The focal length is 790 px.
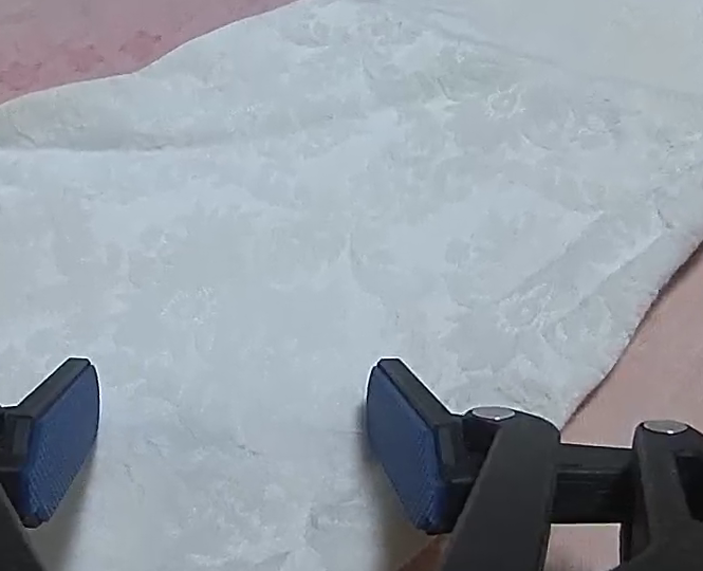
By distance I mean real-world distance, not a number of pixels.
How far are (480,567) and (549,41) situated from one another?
0.24m

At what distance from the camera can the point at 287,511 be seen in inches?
6.11

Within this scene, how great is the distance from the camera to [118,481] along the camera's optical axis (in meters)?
0.16

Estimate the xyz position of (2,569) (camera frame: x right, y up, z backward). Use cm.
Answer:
(-3.2, -2.8, -6.6)

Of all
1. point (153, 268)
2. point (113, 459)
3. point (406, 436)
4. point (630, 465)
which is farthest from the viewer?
point (153, 268)

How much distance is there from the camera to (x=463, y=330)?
0.19 m

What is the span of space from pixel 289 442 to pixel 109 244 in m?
0.08

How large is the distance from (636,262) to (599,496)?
10.9cm

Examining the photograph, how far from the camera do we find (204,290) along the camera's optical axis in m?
0.20

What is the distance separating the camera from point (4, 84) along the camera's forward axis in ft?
0.92

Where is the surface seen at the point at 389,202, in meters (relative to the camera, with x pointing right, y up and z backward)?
(0.011, 0.023, -0.222)

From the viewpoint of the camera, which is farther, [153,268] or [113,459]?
[153,268]

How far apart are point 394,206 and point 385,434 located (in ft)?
0.31

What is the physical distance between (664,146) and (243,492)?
0.16 meters

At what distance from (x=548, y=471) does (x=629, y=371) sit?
97 mm

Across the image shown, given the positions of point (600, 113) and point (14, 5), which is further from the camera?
point (14, 5)

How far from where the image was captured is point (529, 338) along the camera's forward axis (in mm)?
185

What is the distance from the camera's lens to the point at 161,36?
0.987 feet

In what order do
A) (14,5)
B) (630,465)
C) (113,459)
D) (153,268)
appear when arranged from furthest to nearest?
(14,5) → (153,268) → (113,459) → (630,465)

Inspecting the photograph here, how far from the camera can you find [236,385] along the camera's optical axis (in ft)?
0.58

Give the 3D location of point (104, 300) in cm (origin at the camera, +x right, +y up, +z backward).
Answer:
(-6.4, -0.5, -19.7)

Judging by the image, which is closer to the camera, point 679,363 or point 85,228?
point 679,363

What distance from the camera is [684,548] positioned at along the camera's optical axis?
0.07 meters
